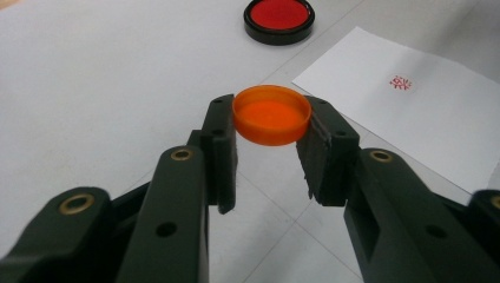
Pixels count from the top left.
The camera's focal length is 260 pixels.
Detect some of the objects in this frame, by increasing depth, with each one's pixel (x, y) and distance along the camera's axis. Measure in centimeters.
- white paper sheet: [440, 112], 19.3 cm
- red ink pad: [267, 21], 24.1 cm

